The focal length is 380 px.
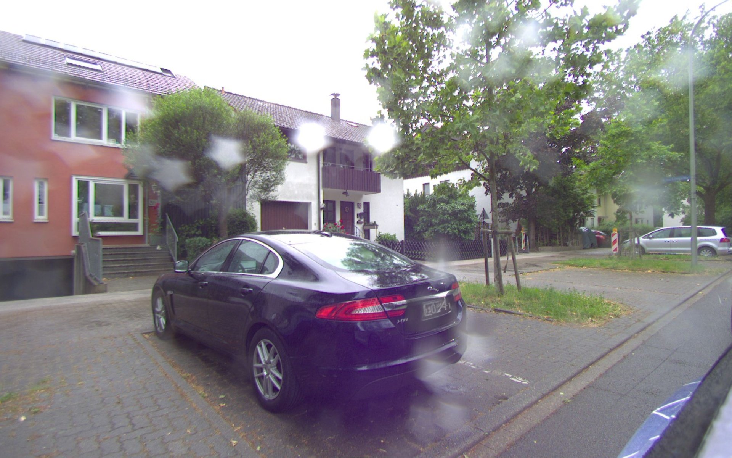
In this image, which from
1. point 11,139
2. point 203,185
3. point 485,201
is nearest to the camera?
point 203,185

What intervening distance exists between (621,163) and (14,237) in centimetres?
2222

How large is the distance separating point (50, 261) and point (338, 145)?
1280 cm

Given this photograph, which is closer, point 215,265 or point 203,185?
point 215,265

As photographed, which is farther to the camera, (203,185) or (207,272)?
(203,185)

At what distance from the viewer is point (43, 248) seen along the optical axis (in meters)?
13.0

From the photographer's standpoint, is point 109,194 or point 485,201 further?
point 485,201

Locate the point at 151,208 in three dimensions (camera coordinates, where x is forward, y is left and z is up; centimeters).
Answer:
(1509, 837, 60)

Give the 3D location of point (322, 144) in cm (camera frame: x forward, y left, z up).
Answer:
(1930, 197, 391)

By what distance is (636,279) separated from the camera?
11240 mm

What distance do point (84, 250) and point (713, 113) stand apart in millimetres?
31519

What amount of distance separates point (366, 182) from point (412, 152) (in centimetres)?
1082

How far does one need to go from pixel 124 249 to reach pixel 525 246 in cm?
2134

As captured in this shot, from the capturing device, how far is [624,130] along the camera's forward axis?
1489 centimetres

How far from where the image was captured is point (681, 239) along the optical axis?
64.9ft

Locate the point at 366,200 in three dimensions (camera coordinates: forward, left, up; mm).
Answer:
(21011, -307, 1285)

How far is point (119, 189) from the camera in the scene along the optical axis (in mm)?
14394

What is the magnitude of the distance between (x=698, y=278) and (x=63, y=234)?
20569mm

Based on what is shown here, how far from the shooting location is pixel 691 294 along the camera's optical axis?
8.42 metres

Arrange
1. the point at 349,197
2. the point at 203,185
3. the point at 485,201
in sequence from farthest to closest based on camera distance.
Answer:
the point at 485,201
the point at 349,197
the point at 203,185

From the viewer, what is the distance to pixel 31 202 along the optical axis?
12825 millimetres

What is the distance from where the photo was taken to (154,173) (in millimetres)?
10999

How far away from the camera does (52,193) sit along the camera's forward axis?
13159 millimetres
